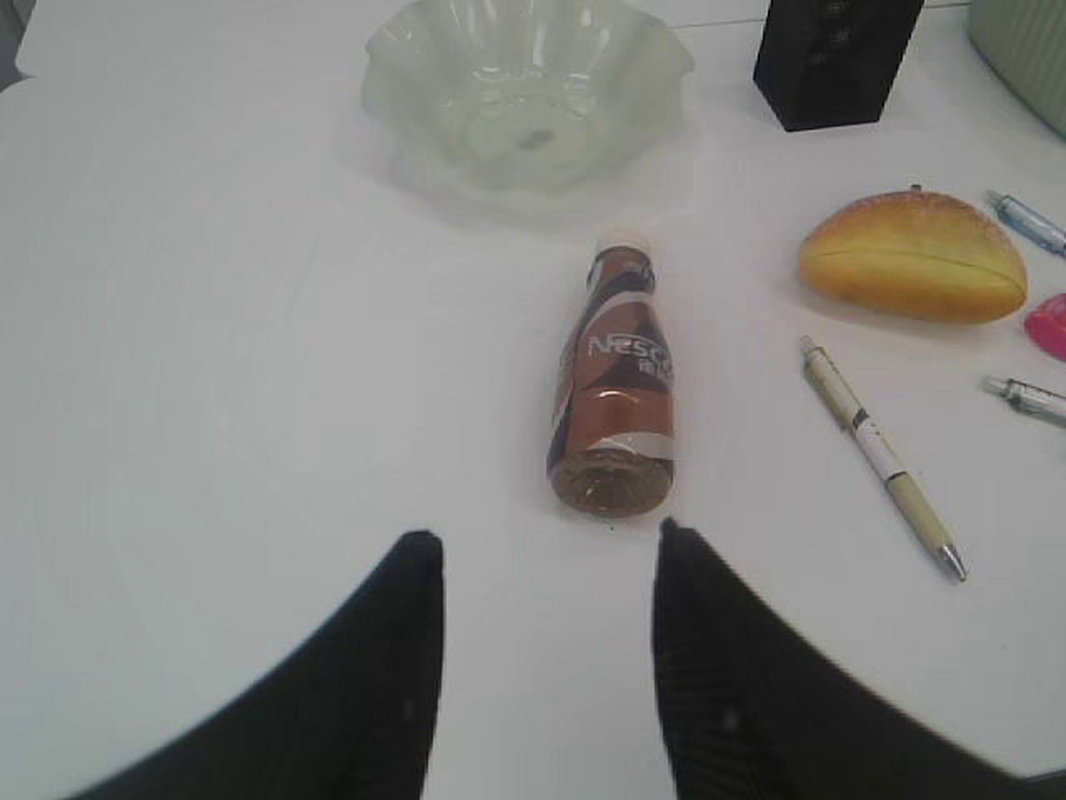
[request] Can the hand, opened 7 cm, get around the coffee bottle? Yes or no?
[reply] Yes
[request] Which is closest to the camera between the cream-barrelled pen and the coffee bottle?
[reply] Looks like the coffee bottle.
